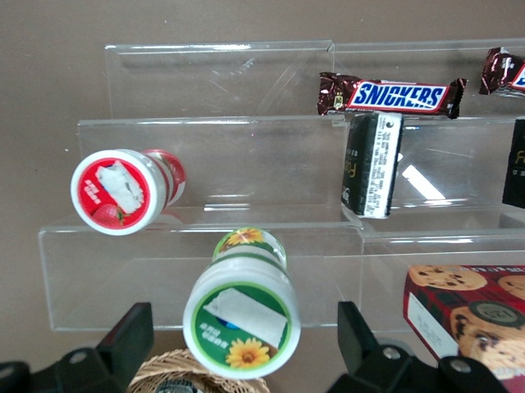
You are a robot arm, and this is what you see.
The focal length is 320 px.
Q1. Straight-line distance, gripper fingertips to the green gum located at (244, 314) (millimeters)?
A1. That's about 14 millimeters.

